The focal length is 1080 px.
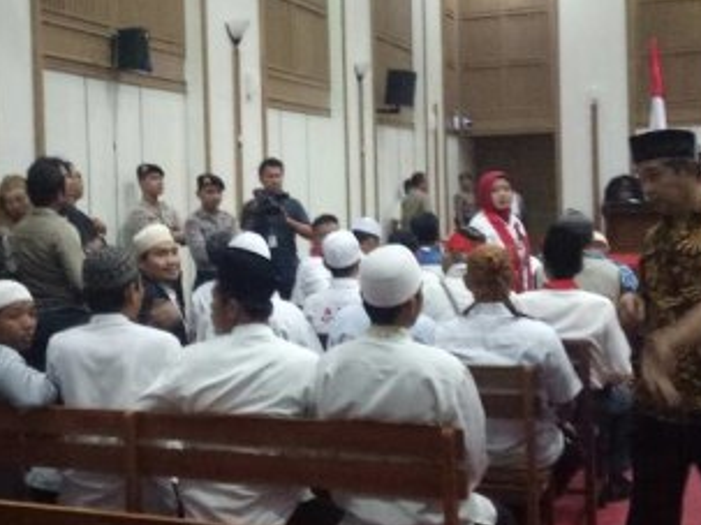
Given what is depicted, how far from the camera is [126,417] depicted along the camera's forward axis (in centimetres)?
247

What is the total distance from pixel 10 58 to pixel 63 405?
357 centimetres

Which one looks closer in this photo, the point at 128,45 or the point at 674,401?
the point at 674,401

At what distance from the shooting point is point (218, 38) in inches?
328

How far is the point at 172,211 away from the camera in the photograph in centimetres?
708

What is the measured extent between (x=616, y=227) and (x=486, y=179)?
2.71m

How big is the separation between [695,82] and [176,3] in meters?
8.23

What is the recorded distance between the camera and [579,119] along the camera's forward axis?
557 inches

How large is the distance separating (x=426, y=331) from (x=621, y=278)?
1628 millimetres

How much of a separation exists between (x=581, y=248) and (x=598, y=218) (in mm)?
9740

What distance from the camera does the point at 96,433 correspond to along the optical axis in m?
2.52

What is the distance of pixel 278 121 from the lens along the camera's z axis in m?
9.36

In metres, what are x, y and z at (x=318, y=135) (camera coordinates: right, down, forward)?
(-0.31, -1.22, 10.26)

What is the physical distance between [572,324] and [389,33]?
8622 mm

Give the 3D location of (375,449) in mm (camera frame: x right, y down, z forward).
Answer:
(52, 399, 2342)

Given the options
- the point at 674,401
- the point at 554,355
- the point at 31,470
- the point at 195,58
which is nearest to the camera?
the point at 674,401

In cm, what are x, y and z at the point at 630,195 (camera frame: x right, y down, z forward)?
(244, -60, 970)

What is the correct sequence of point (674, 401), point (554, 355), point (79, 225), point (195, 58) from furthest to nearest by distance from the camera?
point (195, 58) > point (79, 225) > point (554, 355) > point (674, 401)

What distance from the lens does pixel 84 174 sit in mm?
6634

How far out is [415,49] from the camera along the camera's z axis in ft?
43.0

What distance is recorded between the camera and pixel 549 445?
3654mm

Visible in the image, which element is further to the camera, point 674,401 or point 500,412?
point 500,412

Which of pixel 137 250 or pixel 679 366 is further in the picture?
pixel 137 250
